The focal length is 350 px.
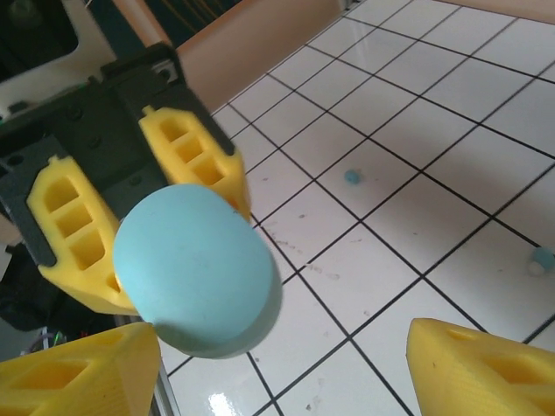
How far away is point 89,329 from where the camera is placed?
47.4 centimetres

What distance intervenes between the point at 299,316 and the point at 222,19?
0.59 meters

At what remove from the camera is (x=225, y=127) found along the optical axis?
0.65 m

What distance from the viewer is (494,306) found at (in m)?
0.32

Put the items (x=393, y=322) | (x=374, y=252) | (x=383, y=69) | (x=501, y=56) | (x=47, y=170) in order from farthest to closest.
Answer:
(x=383, y=69) → (x=501, y=56) → (x=374, y=252) → (x=393, y=322) → (x=47, y=170)

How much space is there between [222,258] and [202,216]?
15 mm

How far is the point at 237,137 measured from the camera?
2.025 ft

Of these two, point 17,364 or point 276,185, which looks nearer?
point 17,364

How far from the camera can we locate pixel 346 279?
39.2cm

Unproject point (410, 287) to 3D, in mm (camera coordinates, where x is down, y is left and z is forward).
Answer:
(83, -139, 362)

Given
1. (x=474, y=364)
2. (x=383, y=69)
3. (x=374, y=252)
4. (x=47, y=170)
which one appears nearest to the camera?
(x=474, y=364)

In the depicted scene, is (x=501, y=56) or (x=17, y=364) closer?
(x=17, y=364)

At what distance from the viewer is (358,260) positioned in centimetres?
39.9

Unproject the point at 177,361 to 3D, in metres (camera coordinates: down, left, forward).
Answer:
(0.185, 0.121, 0.413)

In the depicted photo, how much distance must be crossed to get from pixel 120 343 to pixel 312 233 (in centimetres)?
37.7

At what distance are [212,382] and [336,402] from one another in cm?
14.1

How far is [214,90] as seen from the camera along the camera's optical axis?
29.10 inches

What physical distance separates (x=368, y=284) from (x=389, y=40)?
0.45 meters

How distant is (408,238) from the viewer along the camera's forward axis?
392mm

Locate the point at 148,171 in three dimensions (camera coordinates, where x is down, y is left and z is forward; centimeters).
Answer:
(-1.5, 5.5, 14.7)

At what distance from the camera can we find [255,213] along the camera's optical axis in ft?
1.64

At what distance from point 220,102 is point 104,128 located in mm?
594

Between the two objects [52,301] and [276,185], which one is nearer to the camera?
[52,301]
